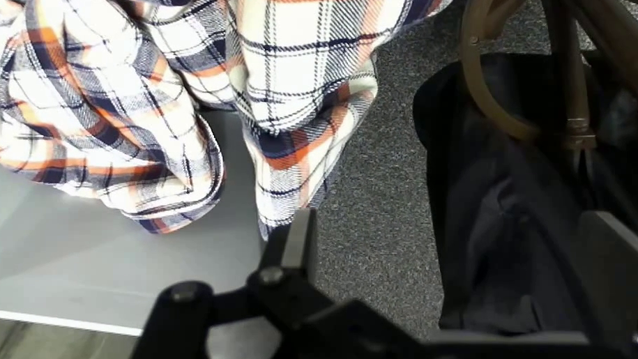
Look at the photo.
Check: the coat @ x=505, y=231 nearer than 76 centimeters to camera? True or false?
true
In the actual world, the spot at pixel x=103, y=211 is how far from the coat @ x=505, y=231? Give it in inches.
approximately 20.9 inches
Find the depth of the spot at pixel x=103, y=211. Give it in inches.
approximately 26.7 inches
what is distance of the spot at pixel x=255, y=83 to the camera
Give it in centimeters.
approximately 31.1 centimeters
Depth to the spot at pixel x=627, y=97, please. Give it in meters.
approximately 0.471 meters
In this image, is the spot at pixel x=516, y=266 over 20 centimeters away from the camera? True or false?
true
